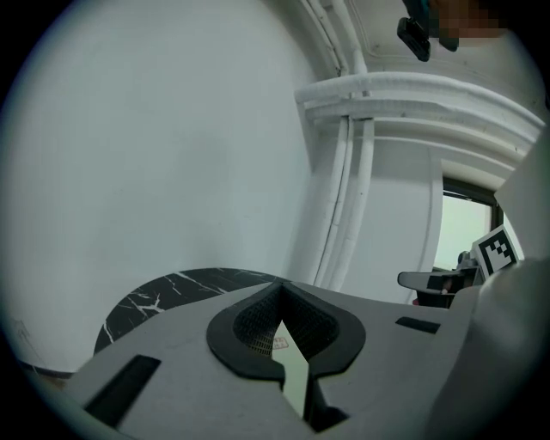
Q1. Distance of the surface at 254,213 from the lens? Tell me briefly.
A1. Looks like 0.728 meters.

Q2. What's the z-distance of the surface at 271,108 from the camera? Answer in a sentence.
A2. It's 0.627 meters away.

Q3. Which is closest to the camera between the surface at 261,208 and the surface at 245,118? Tell me briefly.
A3. Going with the surface at 245,118.

Q4. i need the depth for the surface at 377,251
Answer in a sentence.
A4. The camera is 0.803 meters from the surface at 377,251.

Q5. Report the depth value at the surface at 300,274. Tell me briefly.
A5. Somewhere near 1.100 meters.

